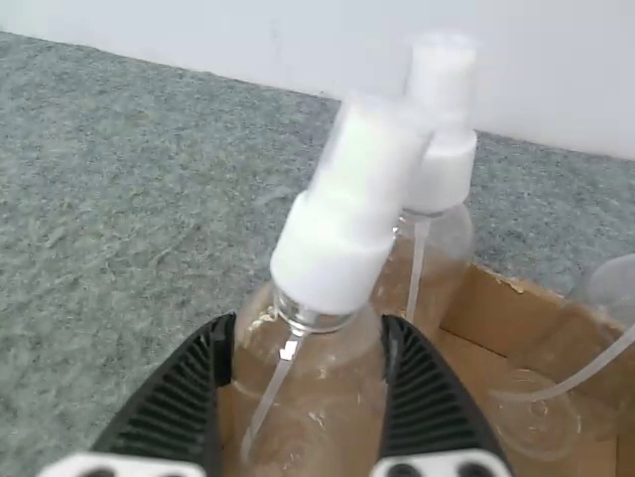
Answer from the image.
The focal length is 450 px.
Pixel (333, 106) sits 14 inches from the camera.
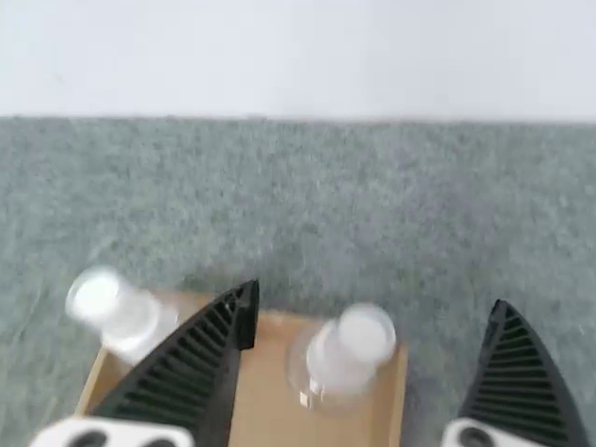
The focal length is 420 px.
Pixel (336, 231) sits 13 inches from the camera.
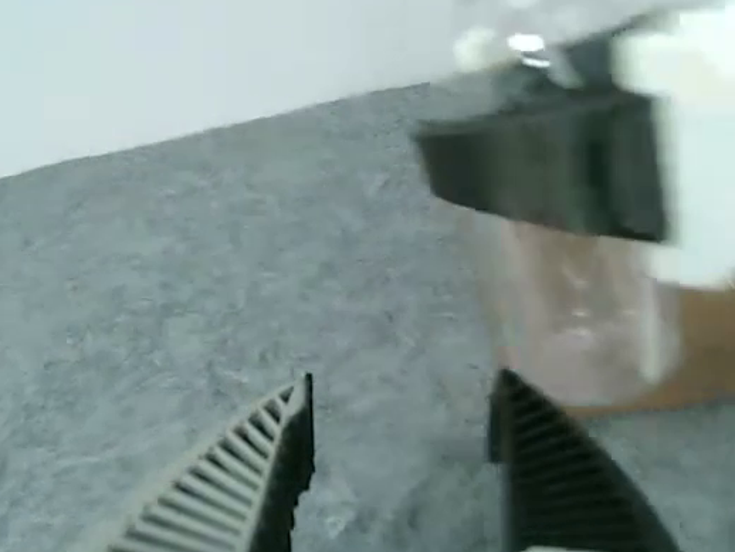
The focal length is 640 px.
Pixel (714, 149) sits 3 inches from the camera.
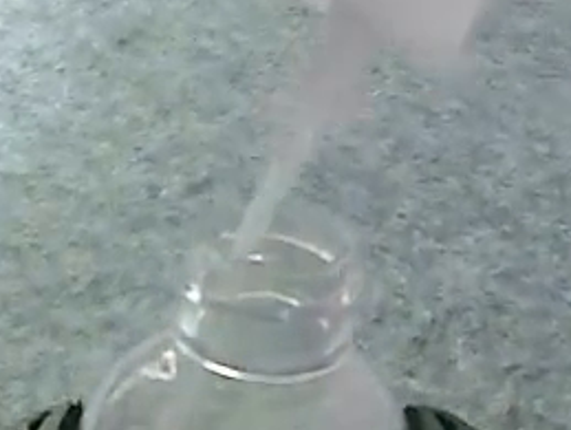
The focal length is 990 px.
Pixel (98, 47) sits 17 inches from the camera.
